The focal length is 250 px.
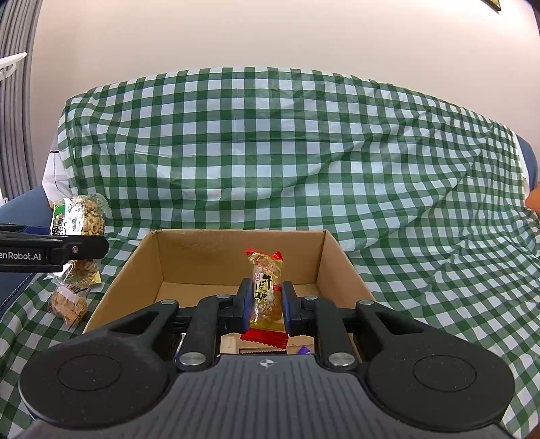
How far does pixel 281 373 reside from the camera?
0.169ft

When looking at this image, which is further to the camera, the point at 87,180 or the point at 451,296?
the point at 87,180

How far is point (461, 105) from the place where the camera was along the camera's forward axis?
0.71 meters

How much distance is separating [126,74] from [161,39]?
167 millimetres

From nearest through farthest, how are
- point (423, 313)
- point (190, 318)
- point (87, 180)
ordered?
1. point (190, 318)
2. point (423, 313)
3. point (87, 180)

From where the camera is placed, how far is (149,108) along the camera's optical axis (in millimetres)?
559

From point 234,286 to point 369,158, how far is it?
18.66 inches

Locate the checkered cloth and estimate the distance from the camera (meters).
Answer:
(304, 152), 0.601 meters

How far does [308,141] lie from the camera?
0.60 m

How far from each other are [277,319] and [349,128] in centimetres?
59.7

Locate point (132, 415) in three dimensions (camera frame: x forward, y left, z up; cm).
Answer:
(3.4, 2.6, -3.7)

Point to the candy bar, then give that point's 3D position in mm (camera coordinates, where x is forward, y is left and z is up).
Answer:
(267, 290), at (138, 0, -36)

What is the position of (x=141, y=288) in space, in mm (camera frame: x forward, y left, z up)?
(314, 175, -87)

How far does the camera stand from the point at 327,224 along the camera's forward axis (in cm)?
57.2

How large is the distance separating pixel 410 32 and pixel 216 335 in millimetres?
1085

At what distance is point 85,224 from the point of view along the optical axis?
16.9 centimetres

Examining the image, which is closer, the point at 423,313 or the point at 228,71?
the point at 423,313

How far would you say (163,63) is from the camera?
63.6 centimetres

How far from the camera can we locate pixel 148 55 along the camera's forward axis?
619 millimetres
